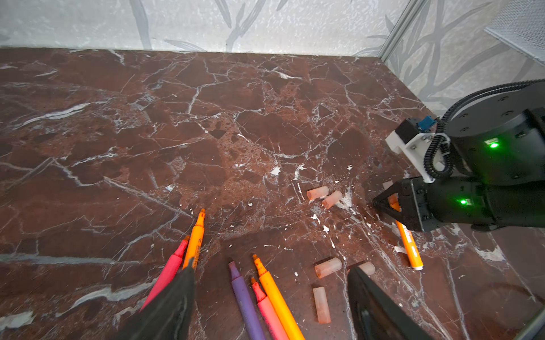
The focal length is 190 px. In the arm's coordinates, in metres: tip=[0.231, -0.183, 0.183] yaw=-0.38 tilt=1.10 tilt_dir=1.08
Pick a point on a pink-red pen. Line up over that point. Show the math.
Pink-red pen: at (265, 306)
Spot straight below the gripper: (238, 301)
Gap right in the picture ≈ 0.032 m
Gap up in the picture ≈ -0.004 m
Picture right, in the arm's axes = (cos(yaw), sin(yaw)) = (cos(-0.38), sin(-0.38)) = (0.929, -0.371)
Picture up, in the arm's axes = (-sin(yaw), cos(yaw)) = (0.371, 0.929)
Move = gap right · picture right + gap up · picture up = 0.032 · (0.929, -0.371) + (-0.004) · (0.371, 0.929) = (0.028, -0.016) m
Target = tip + move = (0.231, -0.183) + (0.028, -0.016) = (0.259, -0.199) m
Distance to move = √(0.028² + (-0.016)²) = 0.032 m
Lined up before the move (within 0.02 m)? 0.032 ≥ 0.02, so no
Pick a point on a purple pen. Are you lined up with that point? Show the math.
Purple pen: at (245, 297)
Spot straight below the gripper: (238, 301)
Gap right in the picture ≈ 0.007 m
Gap up in the picture ≈ 0.004 m
Picture right, in the arm's axes = (cos(yaw), sin(yaw)) = (cos(-0.38), sin(-0.38)) = (0.929, -0.371)
Picture up, in the arm's axes = (-sin(yaw), cos(yaw)) = (0.371, 0.929)
Move = gap right · picture right + gap up · picture up = 0.007 · (0.929, -0.371) + 0.004 · (0.371, 0.929) = (0.008, 0.001) m
Target = tip + move = (0.231, -0.183) + (0.008, 0.001) = (0.239, -0.182) m
Distance to move = √(0.008² + 0.001²) = 0.008 m
Lined up (within 0.02 m)? 0.008 < 0.02, so yes
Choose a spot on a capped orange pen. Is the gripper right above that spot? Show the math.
Capped orange pen: at (408, 244)
Spot straight below the gripper: (238, 301)
Gap right in the picture ≈ 0.261 m
Gap up in the picture ≈ 0.071 m
Picture right, in the arm's axes = (cos(yaw), sin(yaw)) = (cos(-0.38), sin(-0.38)) = (0.929, -0.371)
Picture up, in the arm's axes = (-sin(yaw), cos(yaw)) = (0.371, 0.929)
Move = gap right · picture right + gap up · picture up = 0.261 · (0.929, -0.371) + 0.071 · (0.371, 0.929) = (0.269, -0.031) m
Target = tip + move = (0.231, -0.183) + (0.269, -0.031) = (0.500, -0.214) m
Distance to move = √(0.269² + (-0.031)²) = 0.271 m
Lined up (within 0.02 m)? 0.271 ≥ 0.02, so no
